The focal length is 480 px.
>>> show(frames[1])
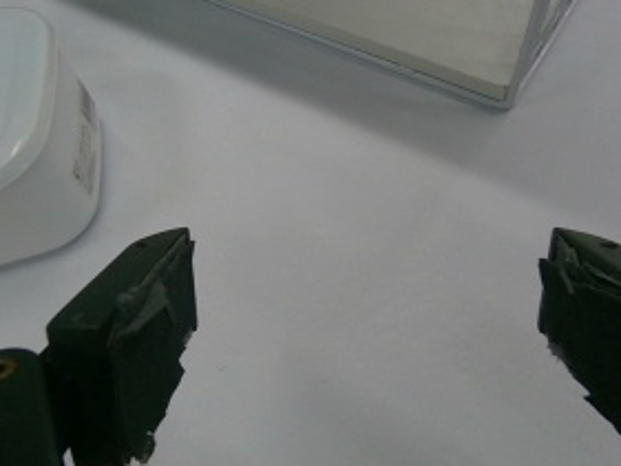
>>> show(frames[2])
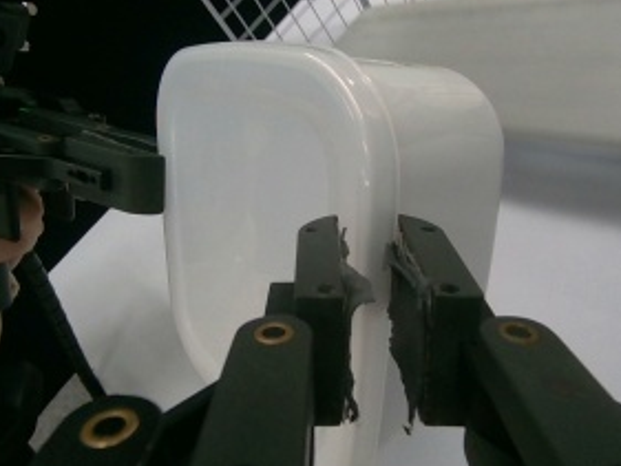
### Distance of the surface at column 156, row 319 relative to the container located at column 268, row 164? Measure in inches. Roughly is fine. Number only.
11

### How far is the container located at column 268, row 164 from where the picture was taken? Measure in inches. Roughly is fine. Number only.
6

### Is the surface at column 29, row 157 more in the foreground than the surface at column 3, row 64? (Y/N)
Y

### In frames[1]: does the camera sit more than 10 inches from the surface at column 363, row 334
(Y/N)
N

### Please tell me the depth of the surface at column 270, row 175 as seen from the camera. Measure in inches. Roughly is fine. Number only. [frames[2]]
6

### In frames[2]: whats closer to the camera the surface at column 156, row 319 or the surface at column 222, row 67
surface at column 222, row 67

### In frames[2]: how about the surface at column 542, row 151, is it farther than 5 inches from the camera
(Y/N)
Y

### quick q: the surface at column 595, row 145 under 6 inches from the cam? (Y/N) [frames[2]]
N

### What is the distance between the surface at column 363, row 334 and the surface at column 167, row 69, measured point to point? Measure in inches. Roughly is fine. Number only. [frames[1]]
8

